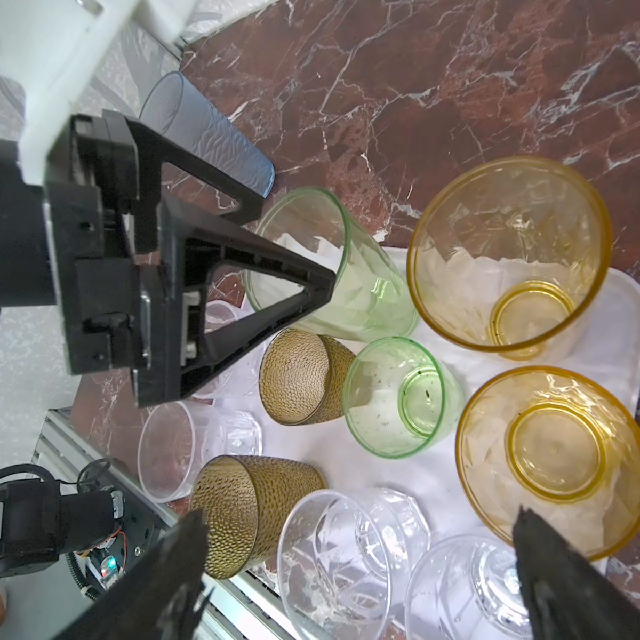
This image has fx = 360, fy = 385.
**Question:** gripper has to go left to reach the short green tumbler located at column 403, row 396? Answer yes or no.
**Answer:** No.

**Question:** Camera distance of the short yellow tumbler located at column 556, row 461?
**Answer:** Approx. 243 mm.

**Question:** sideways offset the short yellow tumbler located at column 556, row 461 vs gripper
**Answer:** 133 mm to the right.

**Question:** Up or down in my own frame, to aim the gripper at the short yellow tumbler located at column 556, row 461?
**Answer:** Down.

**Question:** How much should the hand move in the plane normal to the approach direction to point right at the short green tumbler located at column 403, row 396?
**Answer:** 37 mm to the right, 103 mm down.

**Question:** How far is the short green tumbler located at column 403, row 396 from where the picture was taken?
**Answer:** Approx. 309 mm.

